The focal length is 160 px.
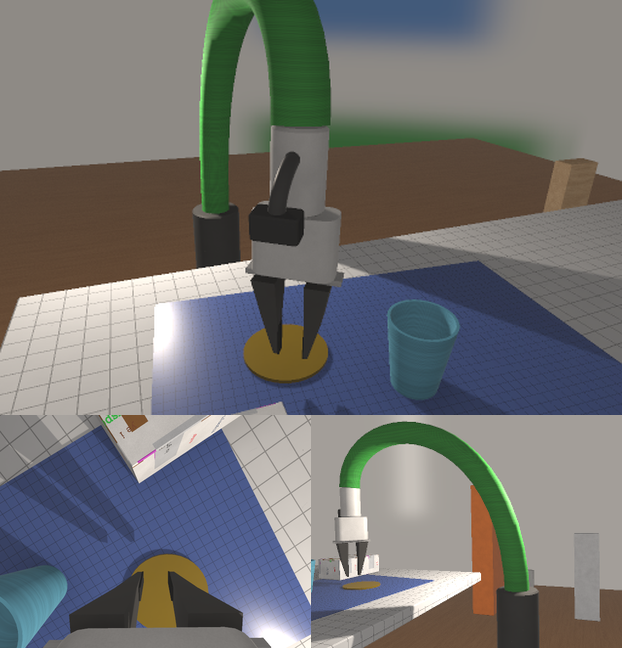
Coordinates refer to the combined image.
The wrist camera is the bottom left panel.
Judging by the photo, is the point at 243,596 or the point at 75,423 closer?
the point at 75,423

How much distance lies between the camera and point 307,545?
0.19 metres

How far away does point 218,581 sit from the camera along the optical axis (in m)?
0.19

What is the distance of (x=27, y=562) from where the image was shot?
0.19 m

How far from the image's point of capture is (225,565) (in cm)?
19.1

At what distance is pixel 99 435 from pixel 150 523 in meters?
0.11

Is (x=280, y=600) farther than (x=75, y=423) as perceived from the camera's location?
Yes

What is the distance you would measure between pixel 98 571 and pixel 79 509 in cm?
7.5

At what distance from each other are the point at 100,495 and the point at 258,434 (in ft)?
0.62

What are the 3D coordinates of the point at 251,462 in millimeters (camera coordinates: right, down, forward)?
(110, -78, 182)

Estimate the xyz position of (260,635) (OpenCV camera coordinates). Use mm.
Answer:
(131, 130, 201)

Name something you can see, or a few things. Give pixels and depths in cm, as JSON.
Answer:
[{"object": "cup", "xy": [28, 603], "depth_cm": 12.4}, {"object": "coaster", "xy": [158, 588], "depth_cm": 18.9}]

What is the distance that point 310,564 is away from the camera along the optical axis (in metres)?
0.20

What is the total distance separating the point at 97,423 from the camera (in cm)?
17.6

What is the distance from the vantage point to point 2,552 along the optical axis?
0.610 ft

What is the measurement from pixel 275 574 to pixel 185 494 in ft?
0.48

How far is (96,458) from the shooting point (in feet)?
0.58
